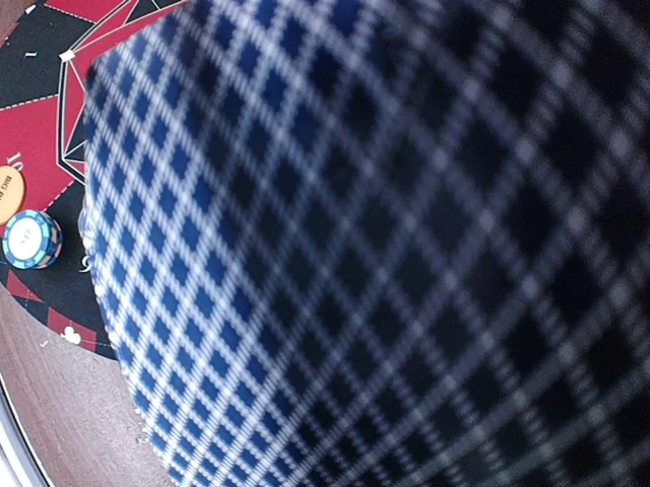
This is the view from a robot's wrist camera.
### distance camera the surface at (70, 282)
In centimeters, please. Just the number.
19.9

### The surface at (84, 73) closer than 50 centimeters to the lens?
Yes

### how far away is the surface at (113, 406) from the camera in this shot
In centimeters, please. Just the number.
19.5

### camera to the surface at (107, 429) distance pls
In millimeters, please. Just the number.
189

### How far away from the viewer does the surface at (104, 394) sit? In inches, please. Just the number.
7.7

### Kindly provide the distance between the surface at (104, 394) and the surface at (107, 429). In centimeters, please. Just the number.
2.8

